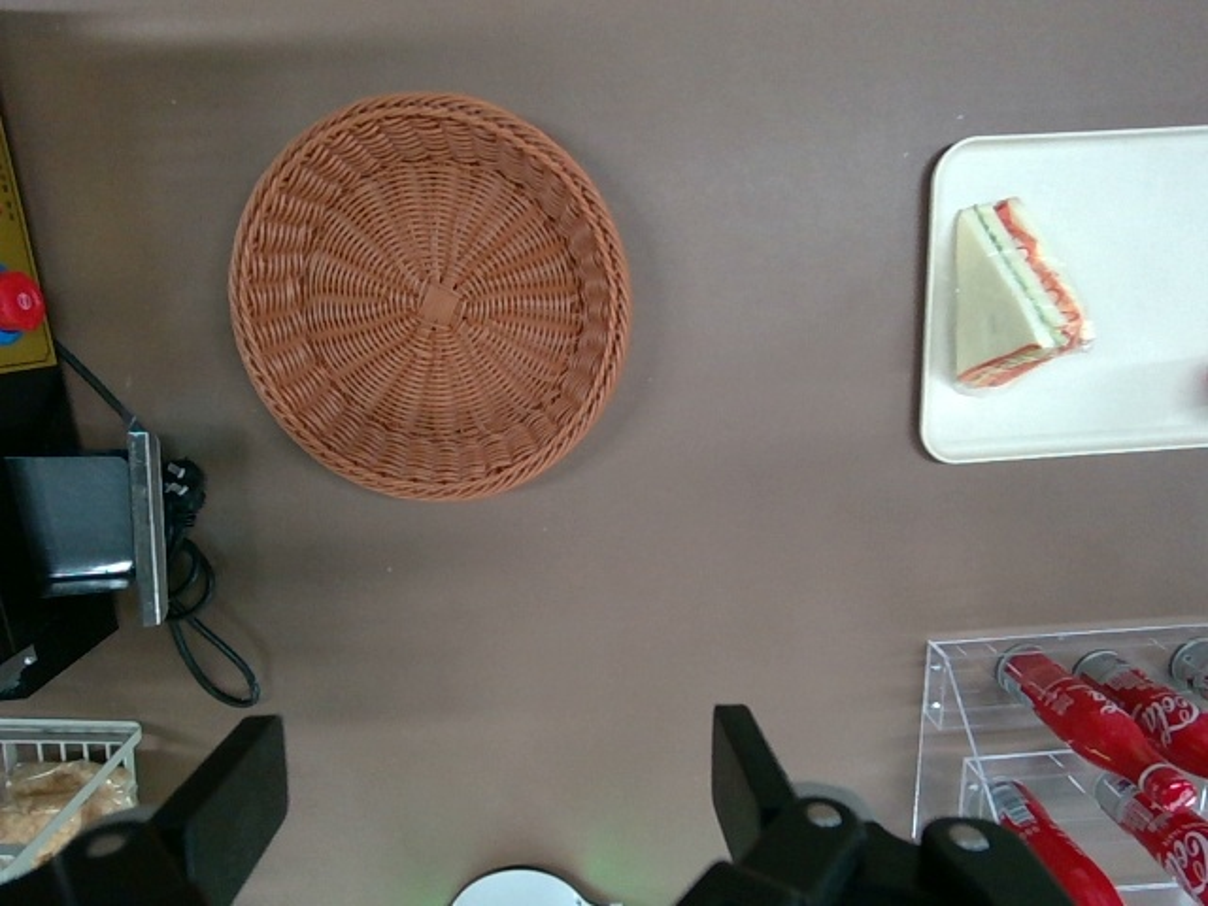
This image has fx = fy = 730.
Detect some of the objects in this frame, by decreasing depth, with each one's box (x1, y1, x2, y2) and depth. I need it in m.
- clear plastic bin: [914, 623, 1208, 906]; 0.707 m
- white wire basket: [0, 719, 142, 883]; 0.645 m
- red bottle: [997, 647, 1197, 810]; 0.607 m
- red bottle: [1074, 651, 1208, 778]; 0.605 m
- white rectangular tray: [919, 126, 1208, 462]; 0.600 m
- round wicker basket: [228, 94, 630, 500]; 0.578 m
- sandwich: [955, 198, 1093, 389]; 0.536 m
- red emergency stop button: [0, 270, 45, 332]; 0.506 m

